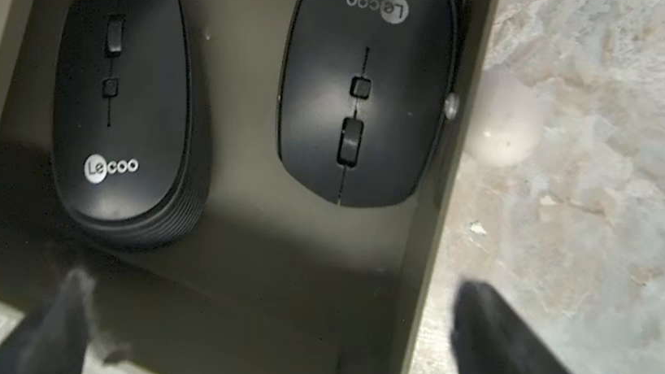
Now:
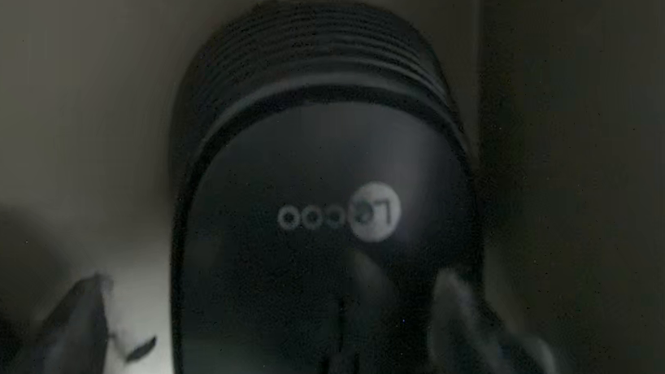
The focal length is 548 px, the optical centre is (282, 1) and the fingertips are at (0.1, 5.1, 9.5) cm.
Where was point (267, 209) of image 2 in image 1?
out of view
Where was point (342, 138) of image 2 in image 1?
out of view
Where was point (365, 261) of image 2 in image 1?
[385, 34]
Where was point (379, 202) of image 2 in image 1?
[397, 5]
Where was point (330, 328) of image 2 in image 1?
[359, 60]
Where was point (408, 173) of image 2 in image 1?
out of view
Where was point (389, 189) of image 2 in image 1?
[404, 0]
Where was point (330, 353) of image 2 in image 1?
[357, 75]
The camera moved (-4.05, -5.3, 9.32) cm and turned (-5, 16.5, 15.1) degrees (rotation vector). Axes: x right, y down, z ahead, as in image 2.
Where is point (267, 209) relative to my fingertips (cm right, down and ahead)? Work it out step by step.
In image 1: out of view, so can't triangulate
Estimated depth: about 10.1 cm
Right of the camera: about -0.3 cm
Down from the camera: about 3.6 cm
Offset = (right, down, depth) - fingertips = (-0.3, 3.6, 10.1) - (0.1, 5.1, 9.5) = (-0.4, -1.5, 0.6) cm
Between the fingers? maybe
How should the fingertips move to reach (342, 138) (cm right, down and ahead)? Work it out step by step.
In image 1: out of view, so can't triangulate
Estimated depth: about 10.2 cm
Right of the camera: about 1.1 cm
Down from the camera: about 2.4 cm
Offset = (right, down, depth) - fingertips = (1.1, 2.4, 10.2) - (0.1, 5.1, 9.5) = (1.0, -2.7, 0.7) cm
Between the fingers? no
